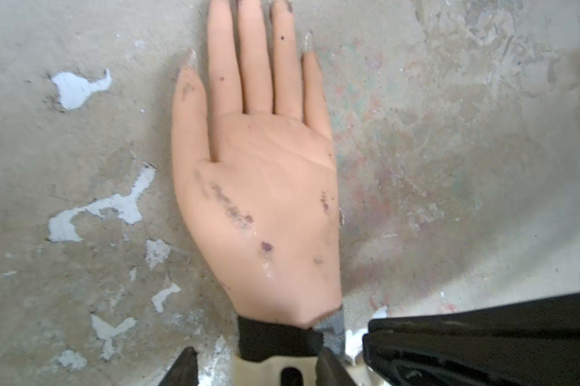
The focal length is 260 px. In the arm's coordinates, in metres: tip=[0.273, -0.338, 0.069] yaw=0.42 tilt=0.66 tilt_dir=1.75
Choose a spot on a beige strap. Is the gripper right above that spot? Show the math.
Beige strap: at (256, 377)
Going straight down, the gripper lands at: (255, 354)
Gap right in the image ≈ 0.001 m
Gap up in the image ≈ -0.008 m
Image right, in the arm's axes = (cos(yaw), sin(yaw)) = (cos(0.42), sin(0.42)) = (0.913, 0.408)
Image up, in the arm's axes = (-sin(yaw), cos(yaw)) = (-0.408, 0.913)
Move = gap right * image right + gap up * image up = 0.001 * (0.913, 0.408) + (-0.008) * (-0.408, 0.913) = (0.004, -0.007) m
Target = tip + move = (0.273, -0.338) + (0.004, -0.007) = (0.277, -0.345) m
Distance to move = sqrt(0.004^2 + (-0.007)^2) = 0.008 m
Lined up (within 0.02 m)? 0.008 < 0.02, so yes
